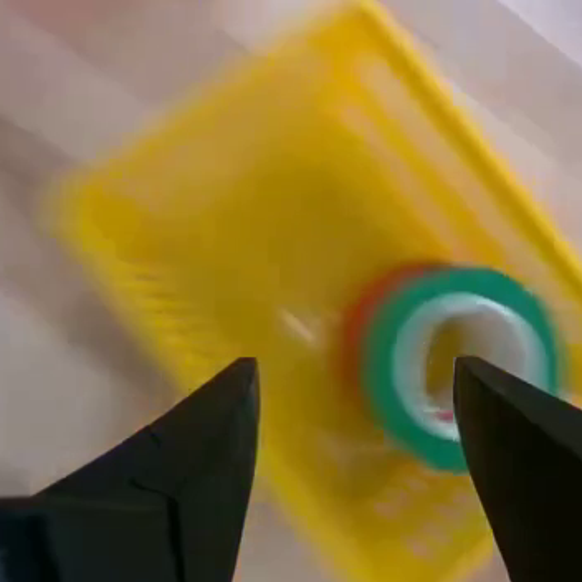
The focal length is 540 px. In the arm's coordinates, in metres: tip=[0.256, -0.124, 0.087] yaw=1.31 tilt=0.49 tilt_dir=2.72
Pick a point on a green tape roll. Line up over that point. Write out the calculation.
Green tape roll: at (382, 369)
Spot straight below the gripper: (323, 372)
Offset right in the picture ~ 0.015 m
Offset up in the picture ~ 0.001 m
Picture right, in the arm's axes = (cos(yaw), sin(yaw)) = (cos(1.31), sin(1.31)) = (0.258, 0.966)
Picture up, in the arm's axes = (-sin(yaw), cos(yaw)) = (-0.966, 0.258)
Move = offset right * picture right + offset up * picture up = 0.015 * (0.258, 0.966) + 0.001 * (-0.966, 0.258) = (0.003, 0.015) m
Goal = tip + move = (0.256, -0.124) + (0.003, 0.015) = (0.259, -0.109) m
Distance to move = sqrt(0.003**2 + 0.015**2) = 0.015 m
Already lined up (within 0.02 m)? 0.015 < 0.02, so yes
